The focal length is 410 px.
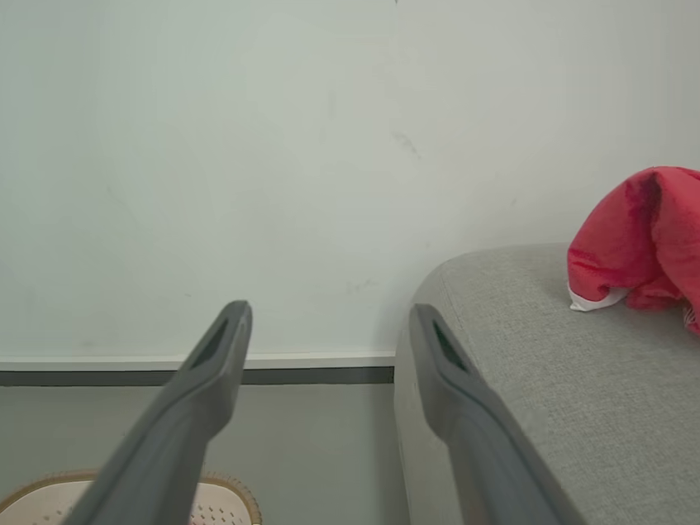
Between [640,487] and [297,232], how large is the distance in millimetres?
492

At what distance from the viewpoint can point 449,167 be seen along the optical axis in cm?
56.6

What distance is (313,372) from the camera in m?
0.731

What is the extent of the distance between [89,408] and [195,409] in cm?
79.2

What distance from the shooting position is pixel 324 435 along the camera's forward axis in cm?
64.4

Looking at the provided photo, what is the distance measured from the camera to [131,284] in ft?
2.108

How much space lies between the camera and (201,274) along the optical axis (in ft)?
2.089

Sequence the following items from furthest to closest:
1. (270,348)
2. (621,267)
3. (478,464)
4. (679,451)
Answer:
(270,348) → (621,267) → (679,451) → (478,464)

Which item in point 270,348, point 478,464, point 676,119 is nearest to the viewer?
point 478,464

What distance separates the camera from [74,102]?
513 mm

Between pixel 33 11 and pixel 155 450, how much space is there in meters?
0.627

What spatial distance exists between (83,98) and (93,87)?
0.022 metres

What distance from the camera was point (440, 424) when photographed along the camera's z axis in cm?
8.4

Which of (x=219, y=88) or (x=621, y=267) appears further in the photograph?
(x=219, y=88)

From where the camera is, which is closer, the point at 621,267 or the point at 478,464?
the point at 478,464

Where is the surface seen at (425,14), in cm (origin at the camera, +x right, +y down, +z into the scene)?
(8.7, -28.8, 48.3)

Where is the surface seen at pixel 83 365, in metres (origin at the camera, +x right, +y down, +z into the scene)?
(-0.495, 0.189, 0.707)

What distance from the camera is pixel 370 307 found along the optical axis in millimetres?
673

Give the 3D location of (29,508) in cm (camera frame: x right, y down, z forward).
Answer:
(-35.4, 27.1, 39.8)

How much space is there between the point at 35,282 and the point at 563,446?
2.517 ft

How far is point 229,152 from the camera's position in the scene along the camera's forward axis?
21.64 inches

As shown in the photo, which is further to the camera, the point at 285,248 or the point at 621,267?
the point at 285,248

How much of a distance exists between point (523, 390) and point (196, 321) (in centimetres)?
55.4
